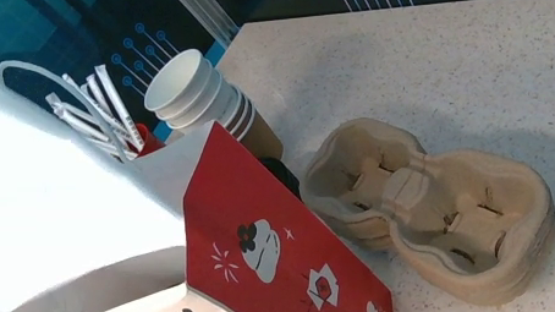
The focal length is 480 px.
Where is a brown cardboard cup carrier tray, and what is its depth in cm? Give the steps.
Position in the image: (427, 206)
Edges: (402, 257), (458, 151)
Size in pixels = √((458 − 402)² + (257 − 151)²) = 120 px
True size ≈ 9.7 cm
Depth = focal length × true size / size in pixels = 480 × 9.7 / 120 = 38.8 cm
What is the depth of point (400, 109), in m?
0.576
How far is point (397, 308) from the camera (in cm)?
43.9
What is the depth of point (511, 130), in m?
0.476
